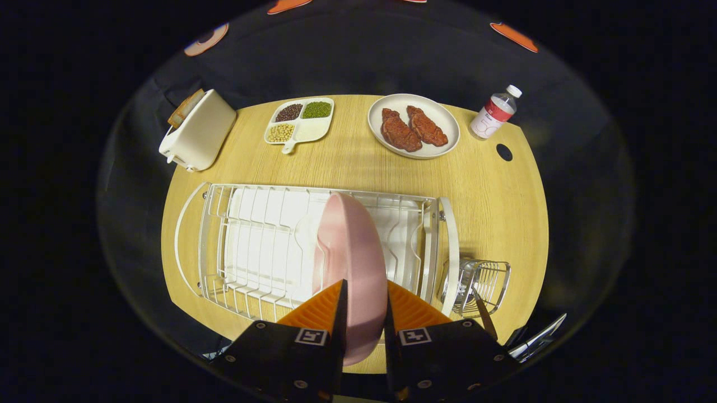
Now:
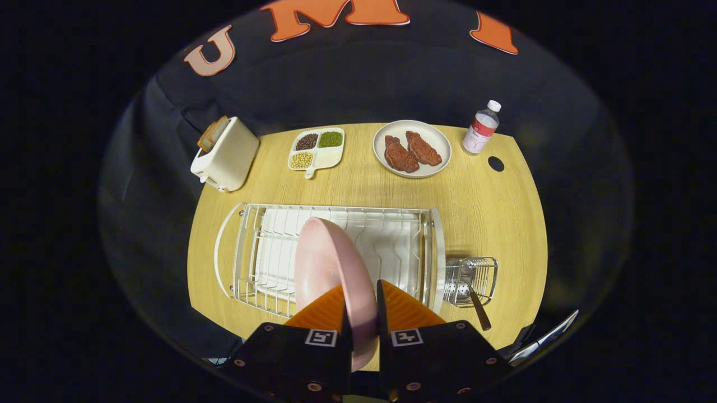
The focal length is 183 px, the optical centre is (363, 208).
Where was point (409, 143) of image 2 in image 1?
[410, 118]
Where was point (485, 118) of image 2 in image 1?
[502, 102]
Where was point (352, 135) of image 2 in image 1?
[342, 106]
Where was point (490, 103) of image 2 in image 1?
[510, 87]
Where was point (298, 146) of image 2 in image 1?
[278, 118]
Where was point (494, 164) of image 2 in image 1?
[502, 152]
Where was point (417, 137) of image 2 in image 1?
[420, 113]
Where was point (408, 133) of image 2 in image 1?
[409, 108]
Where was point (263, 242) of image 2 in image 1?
[231, 230]
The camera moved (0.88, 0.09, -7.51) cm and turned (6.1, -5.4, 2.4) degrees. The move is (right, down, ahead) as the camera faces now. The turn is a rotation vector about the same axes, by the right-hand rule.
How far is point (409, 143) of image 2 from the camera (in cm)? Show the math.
In image 1: (410, 118)
Lens distortion: too large to triangulate
Depth by eye ≈ 41.7 cm
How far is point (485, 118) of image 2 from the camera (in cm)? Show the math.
In image 1: (502, 102)
Lens distortion: too large to triangulate
Depth by eye ≈ 28.3 cm
